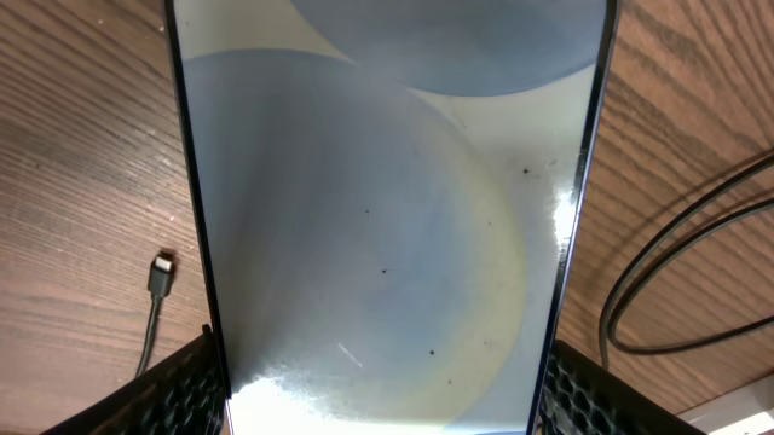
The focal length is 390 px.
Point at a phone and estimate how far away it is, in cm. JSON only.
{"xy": [388, 119], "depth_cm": 6.9}
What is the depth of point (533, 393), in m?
0.092
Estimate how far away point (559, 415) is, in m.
0.084
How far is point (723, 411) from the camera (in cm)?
37.3
